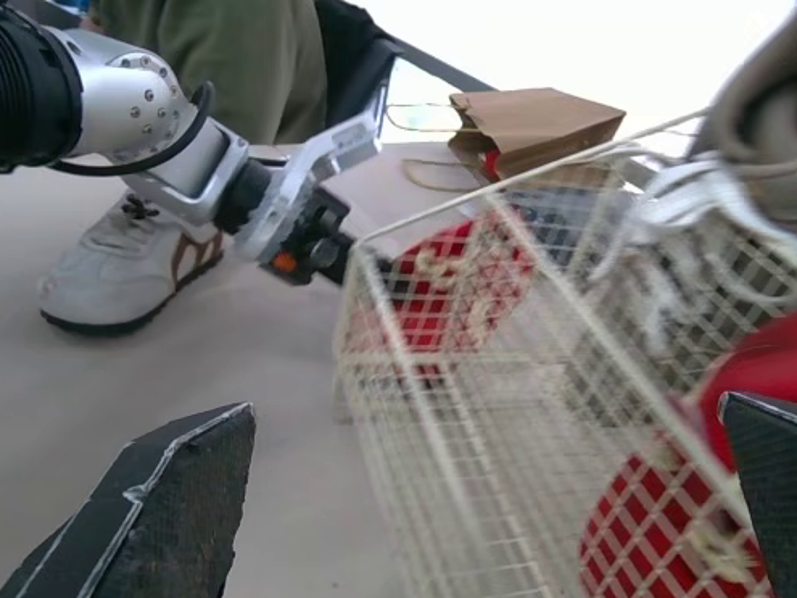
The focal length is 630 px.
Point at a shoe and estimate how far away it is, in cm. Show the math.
Location: (139, 255)
Endpoints: (89, 229), (162, 307)
Size in the image = sqrt((162 - 89)^2 + (307 - 229)^2) = 107 px
Physical size: about 7.1 cm
Distance from the camera = focal length * physical size / size in the image = 630 * 7.1 / 107 = 41.8 cm
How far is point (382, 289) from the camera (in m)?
0.337
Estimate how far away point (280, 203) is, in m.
0.368
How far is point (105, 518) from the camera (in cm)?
6.5
